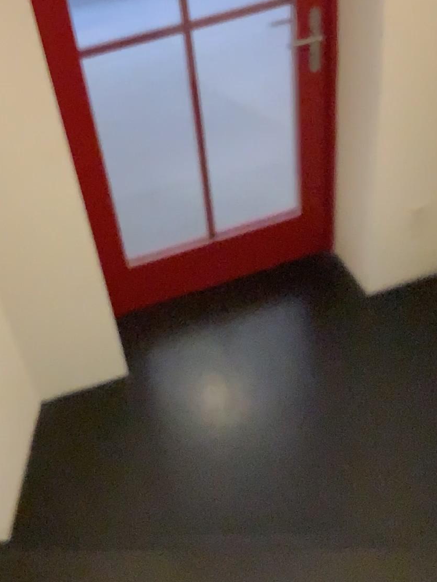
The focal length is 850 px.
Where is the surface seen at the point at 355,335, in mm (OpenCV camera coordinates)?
(541, 178, 3362)

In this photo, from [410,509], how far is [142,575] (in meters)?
0.89

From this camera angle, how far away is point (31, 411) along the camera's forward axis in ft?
10.3

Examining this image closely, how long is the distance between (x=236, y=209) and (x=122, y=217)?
1.83 ft

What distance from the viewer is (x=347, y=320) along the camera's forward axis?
3.43m

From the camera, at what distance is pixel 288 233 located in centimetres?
358

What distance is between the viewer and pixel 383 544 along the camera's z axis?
2.52m

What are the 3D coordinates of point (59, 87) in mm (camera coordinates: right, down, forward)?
(-470, -598, 2581)

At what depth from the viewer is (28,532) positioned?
2.74 m

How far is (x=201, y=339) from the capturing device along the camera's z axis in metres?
3.41

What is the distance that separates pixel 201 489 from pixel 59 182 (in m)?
1.12

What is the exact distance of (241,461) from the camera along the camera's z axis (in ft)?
9.67

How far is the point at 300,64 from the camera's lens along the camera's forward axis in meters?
3.06

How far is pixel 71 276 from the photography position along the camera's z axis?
2.90 m

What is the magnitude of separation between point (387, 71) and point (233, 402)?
4.16ft

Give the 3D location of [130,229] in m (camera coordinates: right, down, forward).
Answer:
(-0.42, -0.29, 4.06)
